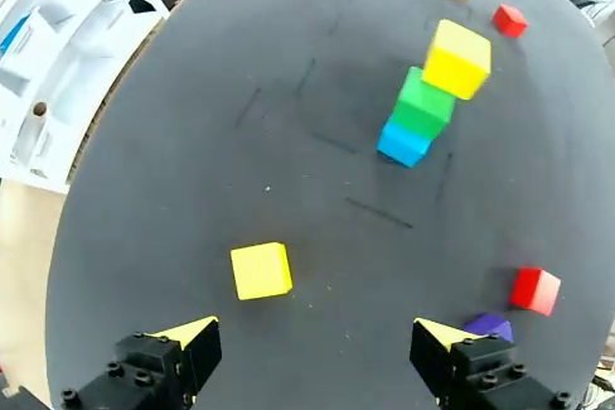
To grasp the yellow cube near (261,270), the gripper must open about 1.3 inches.
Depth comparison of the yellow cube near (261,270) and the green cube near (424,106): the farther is the yellow cube.
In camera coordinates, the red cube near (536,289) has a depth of 5.5 inches.
